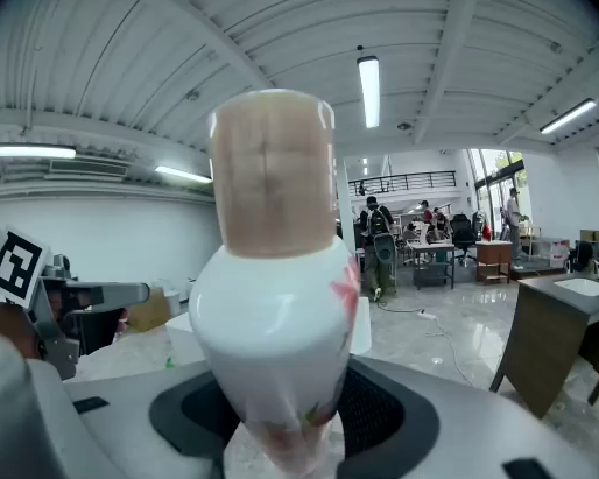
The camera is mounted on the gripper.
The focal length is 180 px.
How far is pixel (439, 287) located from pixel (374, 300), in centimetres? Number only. 135.0
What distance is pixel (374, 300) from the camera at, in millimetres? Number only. 2600
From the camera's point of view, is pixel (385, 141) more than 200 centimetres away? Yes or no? yes
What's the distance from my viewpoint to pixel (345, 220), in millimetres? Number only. 3359
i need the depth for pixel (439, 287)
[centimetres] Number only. 261.5
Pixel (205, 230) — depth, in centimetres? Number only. 431.6
